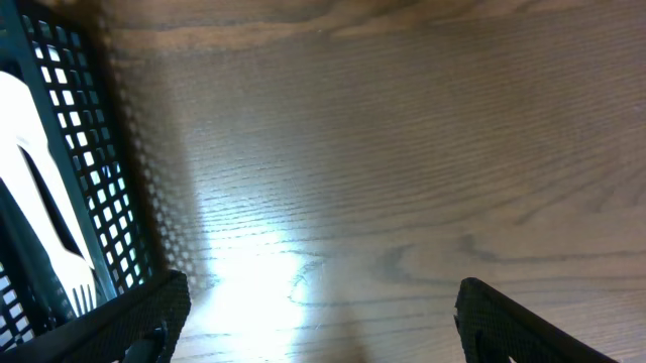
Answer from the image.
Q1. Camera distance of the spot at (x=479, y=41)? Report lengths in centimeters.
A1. About 25.3 cm.

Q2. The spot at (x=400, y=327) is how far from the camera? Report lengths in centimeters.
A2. About 31.6 cm.

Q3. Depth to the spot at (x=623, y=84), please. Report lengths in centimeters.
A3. About 27.2 cm.

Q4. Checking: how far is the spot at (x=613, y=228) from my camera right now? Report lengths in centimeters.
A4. About 30.8 cm.

